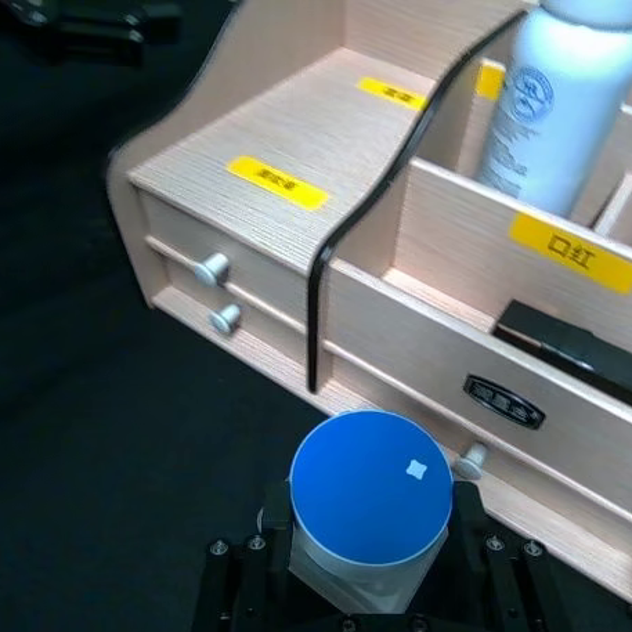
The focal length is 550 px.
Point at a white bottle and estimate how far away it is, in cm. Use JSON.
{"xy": [578, 49], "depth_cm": 17.2}
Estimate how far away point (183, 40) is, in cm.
51.4
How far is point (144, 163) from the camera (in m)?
0.246
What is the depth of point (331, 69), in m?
0.314
